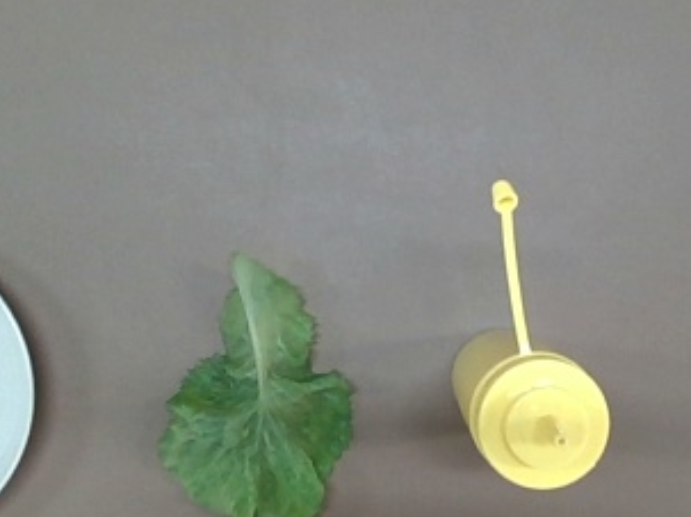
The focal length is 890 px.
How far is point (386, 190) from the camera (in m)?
0.560
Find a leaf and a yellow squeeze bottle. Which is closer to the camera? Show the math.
Leaf: at (261, 427), depth ~ 55.5 cm
Yellow squeeze bottle: at (534, 413), depth ~ 40.3 cm
Compare the depths: 40.3 < 55.5
Closer to the camera: yellow squeeze bottle
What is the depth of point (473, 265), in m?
0.564
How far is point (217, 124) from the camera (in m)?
0.557
